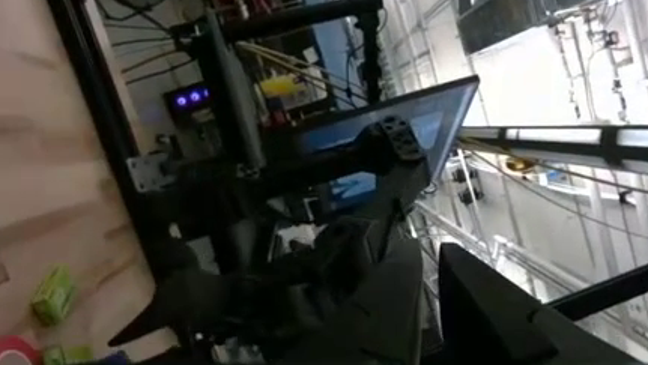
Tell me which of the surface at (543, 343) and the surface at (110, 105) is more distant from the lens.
The surface at (110, 105), I'd say.
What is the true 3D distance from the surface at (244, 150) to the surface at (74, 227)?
Estimated: 9.7 inches.
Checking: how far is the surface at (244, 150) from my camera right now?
27.4 inches.
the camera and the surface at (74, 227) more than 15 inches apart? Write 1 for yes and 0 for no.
1
